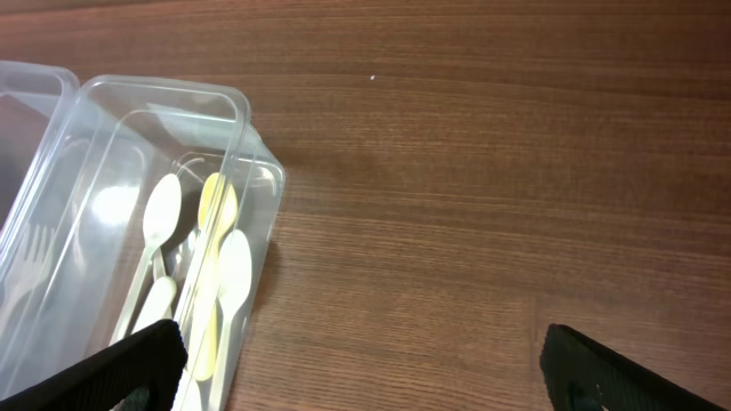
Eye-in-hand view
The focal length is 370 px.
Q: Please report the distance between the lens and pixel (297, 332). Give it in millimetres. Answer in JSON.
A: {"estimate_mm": 276}
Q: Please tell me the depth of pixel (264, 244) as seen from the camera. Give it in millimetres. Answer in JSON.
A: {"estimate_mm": 297}
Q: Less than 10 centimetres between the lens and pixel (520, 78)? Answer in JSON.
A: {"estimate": false}
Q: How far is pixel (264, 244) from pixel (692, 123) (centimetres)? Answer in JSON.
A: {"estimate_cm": 34}
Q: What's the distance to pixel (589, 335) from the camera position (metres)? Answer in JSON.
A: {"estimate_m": 0.25}
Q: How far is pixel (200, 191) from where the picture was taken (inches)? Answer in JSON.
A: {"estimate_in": 12}
